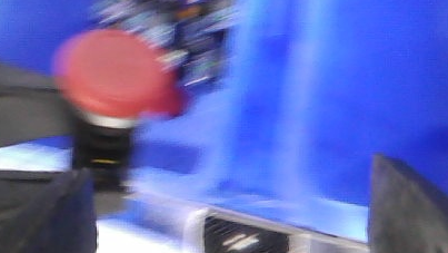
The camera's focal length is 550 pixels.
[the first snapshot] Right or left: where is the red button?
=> left
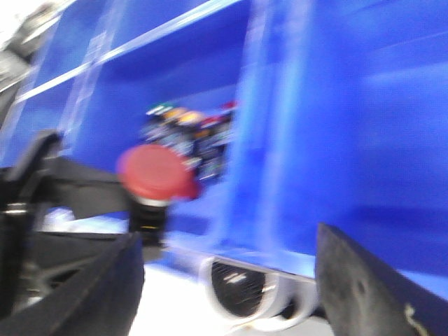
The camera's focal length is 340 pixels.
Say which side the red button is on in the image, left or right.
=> left
